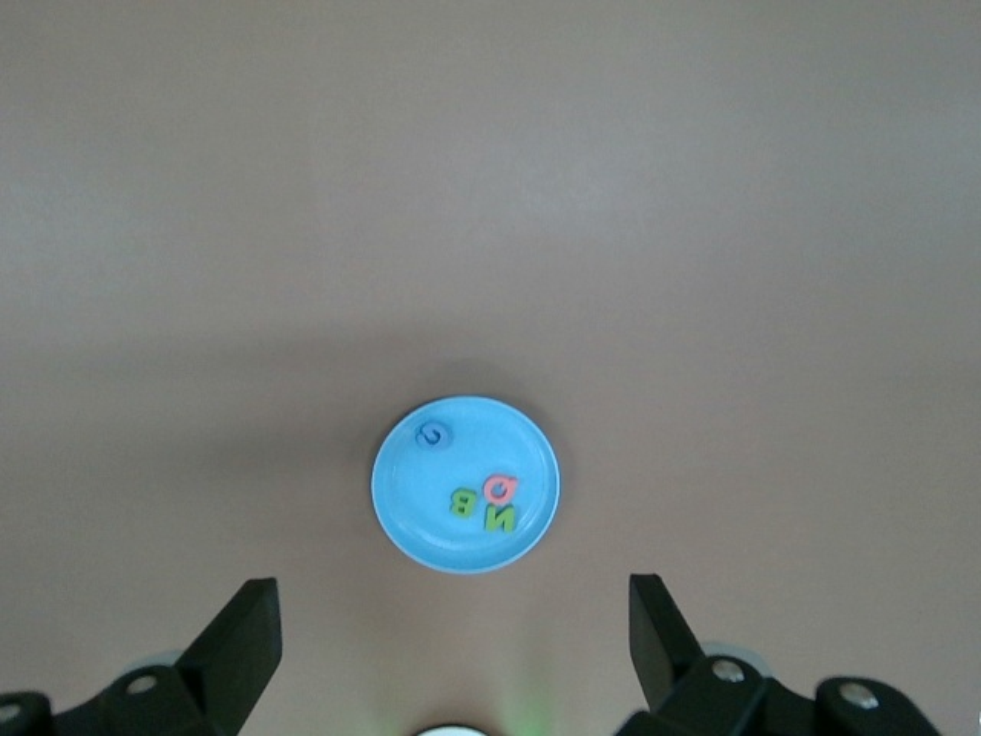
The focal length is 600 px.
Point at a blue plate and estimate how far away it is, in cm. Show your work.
Pixel: (465, 479)
Endpoints: (373, 484), (558, 484)
Apparent size = 558 − 373 = 185 px
Physical size ≈ 19.6 cm
Distance = focal length × physical size / apparent size = 600 × 19.6 / 185 = 63.6 cm
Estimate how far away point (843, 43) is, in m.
0.57
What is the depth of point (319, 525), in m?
0.65
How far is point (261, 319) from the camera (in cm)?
60.5
